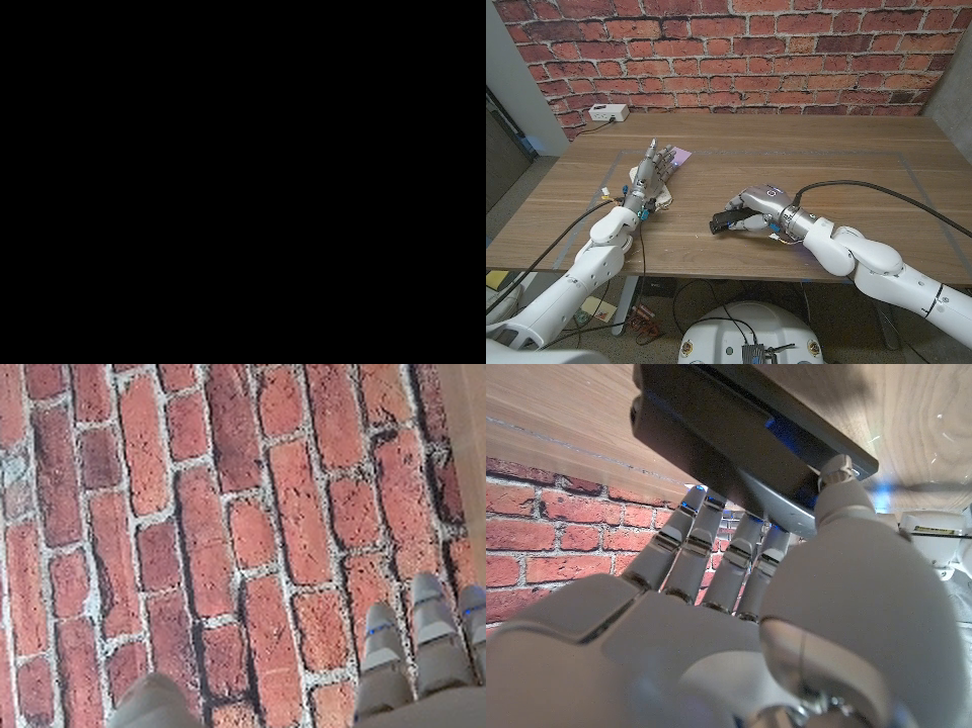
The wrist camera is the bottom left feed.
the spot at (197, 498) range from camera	25.2 inches.
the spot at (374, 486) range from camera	21.7 inches.
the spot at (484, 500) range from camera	14.0 inches.
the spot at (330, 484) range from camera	22.6 inches.
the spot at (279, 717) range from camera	21.8 inches.
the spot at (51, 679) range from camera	26.9 inches.
